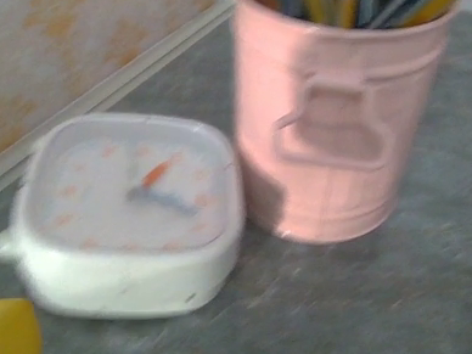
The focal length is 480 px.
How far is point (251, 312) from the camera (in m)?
0.207
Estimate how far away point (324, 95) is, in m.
0.183
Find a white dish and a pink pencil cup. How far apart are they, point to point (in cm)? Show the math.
White dish: at (128, 212), depth ≈ 20.0 cm
Pink pencil cup: at (341, 127), depth ≈ 19.3 cm
Offset in the image plane ≈ 9.4 cm
Depth offset = 20.0 - 19.3 = 0.7 cm
Straight-line distance = √(offset in the image plane² + depth offset²) = √(9.4² + 0.7²) = 9.4 cm
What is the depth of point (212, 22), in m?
0.482
